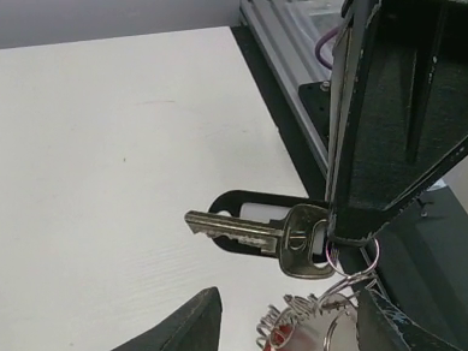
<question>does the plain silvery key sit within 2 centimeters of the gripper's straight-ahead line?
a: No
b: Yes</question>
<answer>b</answer>
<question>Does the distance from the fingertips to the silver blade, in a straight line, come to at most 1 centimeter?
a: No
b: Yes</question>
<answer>a</answer>
